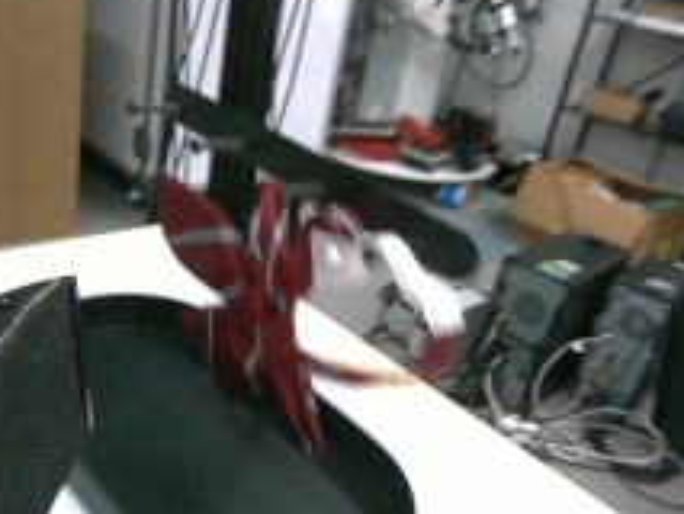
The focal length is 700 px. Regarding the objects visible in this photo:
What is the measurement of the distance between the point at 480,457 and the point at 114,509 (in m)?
0.25

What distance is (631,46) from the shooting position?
10.588 feet

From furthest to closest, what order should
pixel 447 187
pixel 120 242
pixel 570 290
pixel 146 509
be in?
1. pixel 447 187
2. pixel 570 290
3. pixel 120 242
4. pixel 146 509

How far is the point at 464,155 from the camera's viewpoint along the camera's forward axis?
3.27 metres

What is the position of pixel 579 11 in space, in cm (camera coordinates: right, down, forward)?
(107.5, -111.5, 328.8)

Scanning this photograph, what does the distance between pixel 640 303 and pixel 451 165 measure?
5.187 ft

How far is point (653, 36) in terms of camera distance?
3158mm

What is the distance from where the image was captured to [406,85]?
10.536 feet

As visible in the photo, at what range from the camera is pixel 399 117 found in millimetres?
3230

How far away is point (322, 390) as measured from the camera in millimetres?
513

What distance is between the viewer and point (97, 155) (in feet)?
8.13

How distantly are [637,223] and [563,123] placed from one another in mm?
1103

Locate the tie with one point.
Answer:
(252, 293)

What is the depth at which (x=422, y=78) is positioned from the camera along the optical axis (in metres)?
3.25

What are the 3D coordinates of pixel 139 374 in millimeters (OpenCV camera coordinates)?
(-142, 83, 480)

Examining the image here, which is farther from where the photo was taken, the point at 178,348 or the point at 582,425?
the point at 582,425

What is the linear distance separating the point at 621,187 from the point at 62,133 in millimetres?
2073

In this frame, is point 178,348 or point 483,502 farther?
point 178,348
